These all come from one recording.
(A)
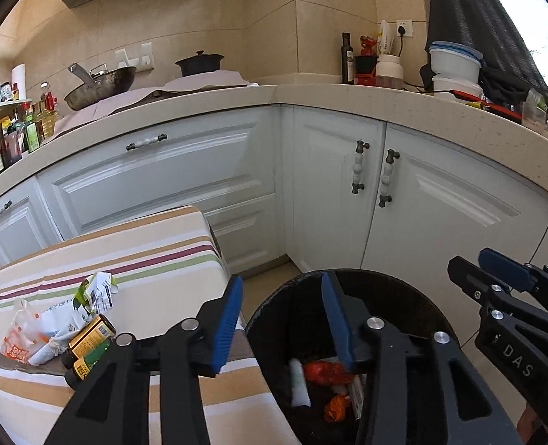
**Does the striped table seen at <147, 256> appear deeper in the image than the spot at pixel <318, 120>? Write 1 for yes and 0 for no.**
0

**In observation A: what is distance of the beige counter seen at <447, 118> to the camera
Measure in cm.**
about 23.2 centimetres

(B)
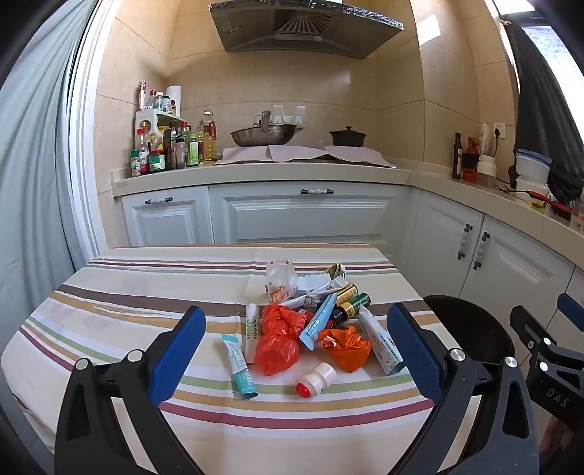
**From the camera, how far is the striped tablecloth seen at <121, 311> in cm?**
about 27.7 centimetres

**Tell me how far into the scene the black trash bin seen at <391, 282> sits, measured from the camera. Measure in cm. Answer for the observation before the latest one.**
about 29.5 centimetres

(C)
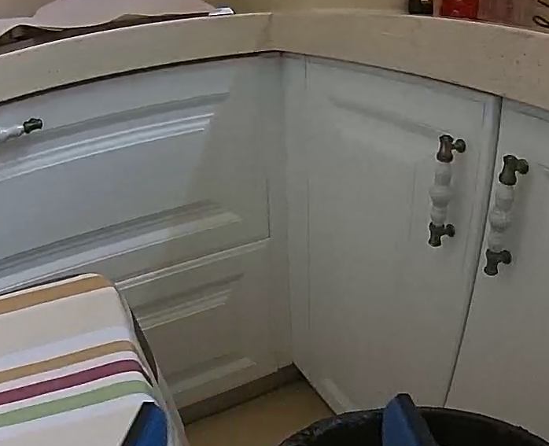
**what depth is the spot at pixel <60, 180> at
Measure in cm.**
about 62.7 centimetres

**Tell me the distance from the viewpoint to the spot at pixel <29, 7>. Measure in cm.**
about 95.7 centimetres

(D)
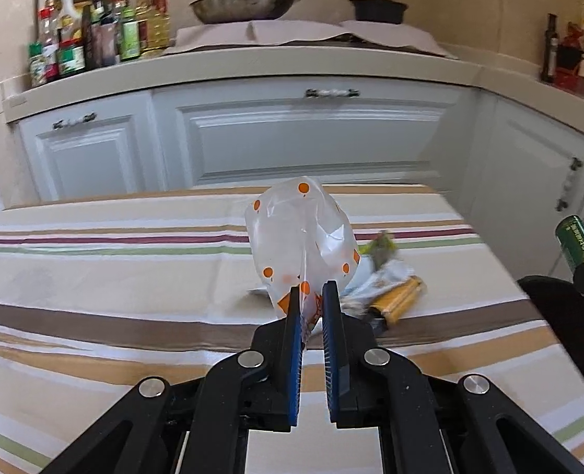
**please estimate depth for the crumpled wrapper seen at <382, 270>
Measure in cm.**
about 25.5 centimetres

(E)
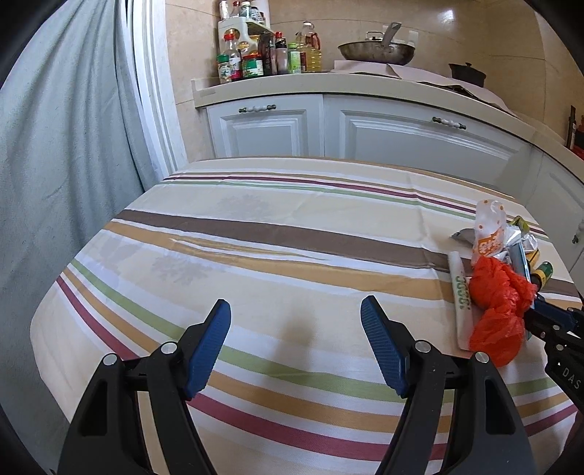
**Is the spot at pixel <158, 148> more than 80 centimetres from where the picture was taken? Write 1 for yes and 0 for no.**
0

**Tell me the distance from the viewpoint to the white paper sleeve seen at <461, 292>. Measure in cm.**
about 14.8 centimetres

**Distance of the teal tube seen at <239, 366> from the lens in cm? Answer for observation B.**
about 20.8 centimetres

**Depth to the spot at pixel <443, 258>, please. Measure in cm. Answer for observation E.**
about 19.3 centimetres

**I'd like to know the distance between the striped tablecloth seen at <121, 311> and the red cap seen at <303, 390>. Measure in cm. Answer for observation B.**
about 31.4 centimetres

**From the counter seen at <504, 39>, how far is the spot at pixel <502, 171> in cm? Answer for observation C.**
about 11.6 centimetres

